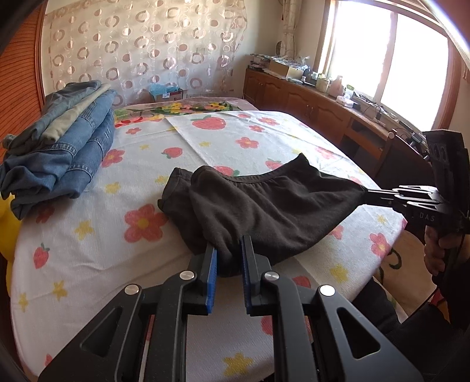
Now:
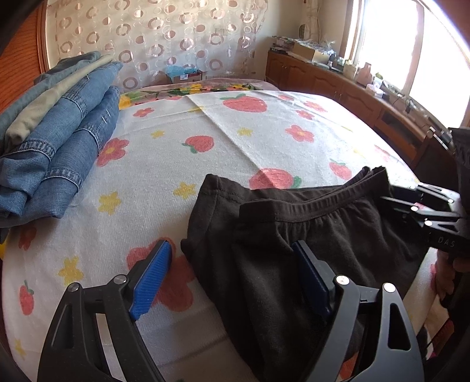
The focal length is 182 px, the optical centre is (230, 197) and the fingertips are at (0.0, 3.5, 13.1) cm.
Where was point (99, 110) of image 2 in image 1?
[103, 127]
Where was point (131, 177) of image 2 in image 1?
[127, 173]
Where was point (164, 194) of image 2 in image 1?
[149, 182]
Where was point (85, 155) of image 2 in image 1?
[95, 157]
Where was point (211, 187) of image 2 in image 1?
[176, 173]
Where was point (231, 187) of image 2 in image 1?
[187, 174]
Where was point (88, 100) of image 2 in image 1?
[96, 120]
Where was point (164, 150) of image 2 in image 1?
[149, 157]
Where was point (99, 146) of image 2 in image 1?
[103, 153]
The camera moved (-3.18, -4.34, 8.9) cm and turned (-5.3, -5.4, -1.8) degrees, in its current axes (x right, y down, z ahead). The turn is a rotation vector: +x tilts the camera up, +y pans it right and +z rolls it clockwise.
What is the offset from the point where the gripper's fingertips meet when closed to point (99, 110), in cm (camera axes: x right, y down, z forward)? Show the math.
Same point in image 1: (103, 127)
Lens distortion: too large to triangulate
Depth: about 17.6 cm
Right of the camera: about -17.5 cm
Down from the camera: about -11.7 cm
Offset = (right, down, depth) - fingertips = (-17.5, -11.7, 17.6) - (0.0, 3.5, 13.1) = (-17.5, -15.2, 4.5) cm
Between the fingers? no
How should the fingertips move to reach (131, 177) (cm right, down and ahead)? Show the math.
Same point in image 1: (127, 173)
Lens distortion: too large to triangulate
Depth: about 16.2 cm
Right of the camera: about -9.9 cm
Down from the camera: about -2.0 cm
Offset = (right, down, depth) - fingertips = (-9.9, -2.0, 16.2) - (0.0, 3.5, 13.1) = (-9.9, -5.5, 3.1) cm
Between the fingers? no
